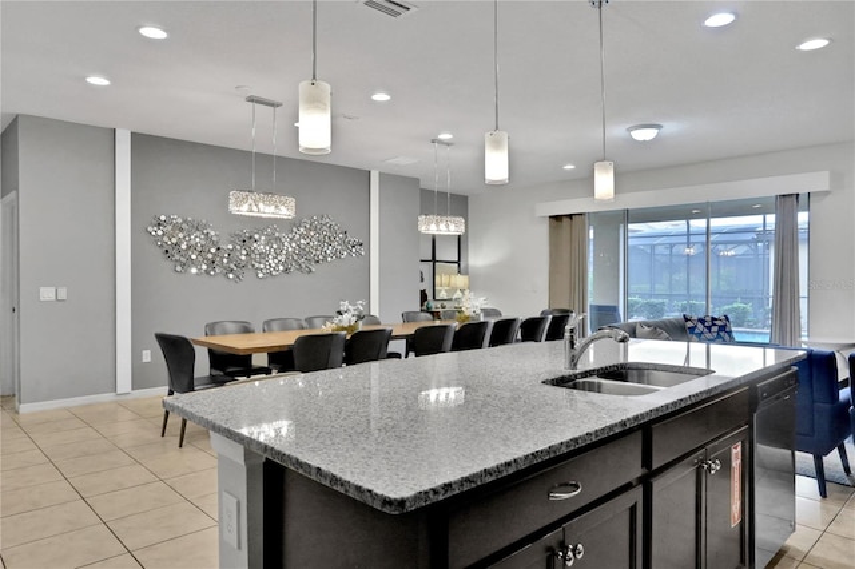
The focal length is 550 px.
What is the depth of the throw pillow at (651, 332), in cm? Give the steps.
Edge pixels: (635, 331), (669, 335)
Physical size ~ 31.5 cm
Size in the image = sqrt((669 - 635)**2 + (335 - 331)**2) = 34 px
Distance from the camera = focal length * physical size / size in the image = 550 * 31.5 / 34 = 509.6 cm
